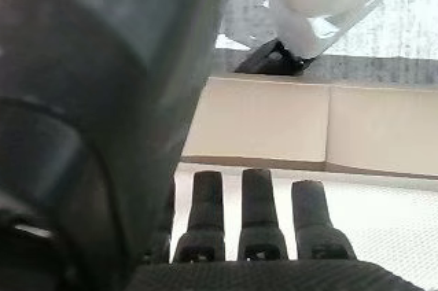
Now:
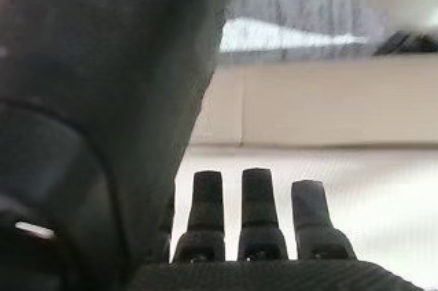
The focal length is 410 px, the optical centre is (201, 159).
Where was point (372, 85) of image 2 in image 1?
[232, 102]
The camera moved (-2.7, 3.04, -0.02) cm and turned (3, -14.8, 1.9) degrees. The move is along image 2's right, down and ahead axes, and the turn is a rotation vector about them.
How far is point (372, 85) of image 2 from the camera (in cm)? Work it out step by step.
Same point in image 1: (232, 102)
Lens distortion: small
With the camera's turn undone = (232, 102) rotated by (-3, 14.8, -1.9) degrees = (341, 118)
Disparity in y = 118 − 85 = 33 px
Pixels from centre = 118 − 159 = -41 px
Depth = (focal length × move down − pixels from centre × move ahead) / disparity = (410 × 3.04 − (-41) × (-0.02)) / 33 = (1246.4 − 0.82) / 33 = 1245.58 / 33 = 37.7 cm
